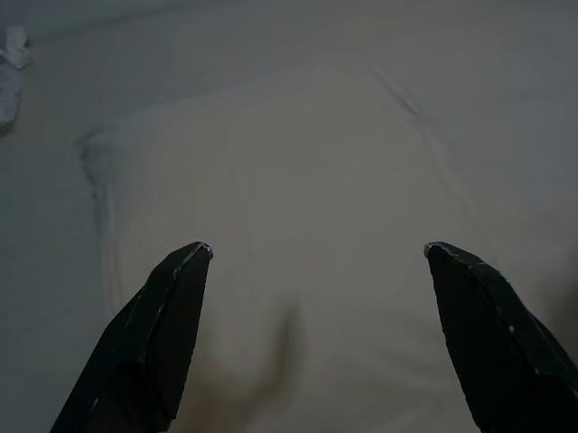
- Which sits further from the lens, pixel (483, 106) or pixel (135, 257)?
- Looks like pixel (483, 106).
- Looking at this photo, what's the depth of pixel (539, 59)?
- The camera is 0.342 m from pixel (539, 59).
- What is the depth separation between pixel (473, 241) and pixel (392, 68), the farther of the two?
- Roughly 0.091 m.
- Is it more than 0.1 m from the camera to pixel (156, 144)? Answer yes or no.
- Yes
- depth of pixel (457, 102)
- 0.316 m or so.
